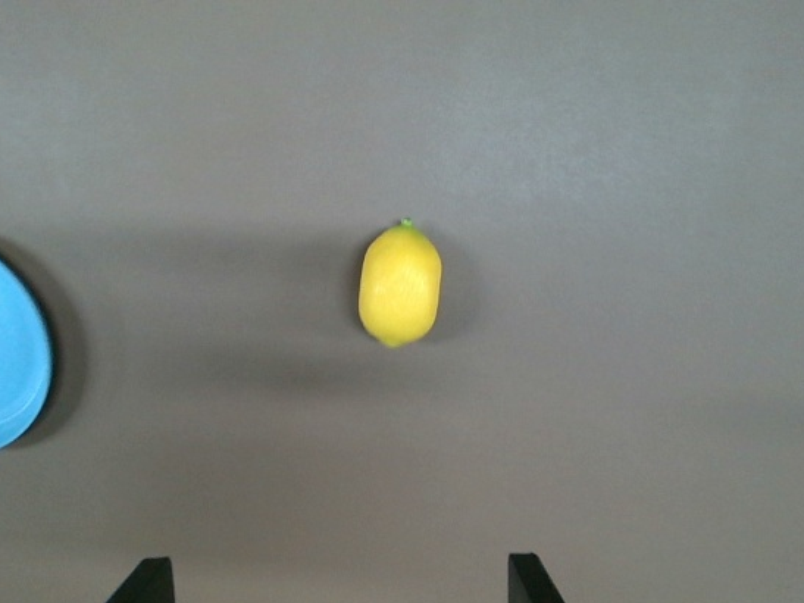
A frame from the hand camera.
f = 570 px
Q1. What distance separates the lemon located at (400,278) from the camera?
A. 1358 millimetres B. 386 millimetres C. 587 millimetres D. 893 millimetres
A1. B

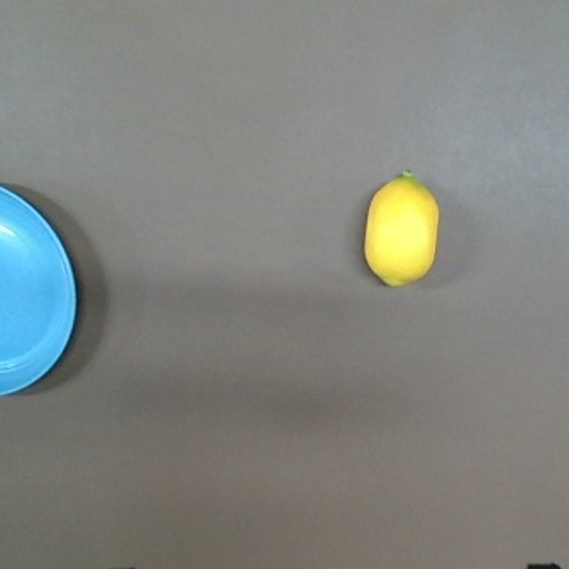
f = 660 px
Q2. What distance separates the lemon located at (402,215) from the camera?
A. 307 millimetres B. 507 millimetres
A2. B

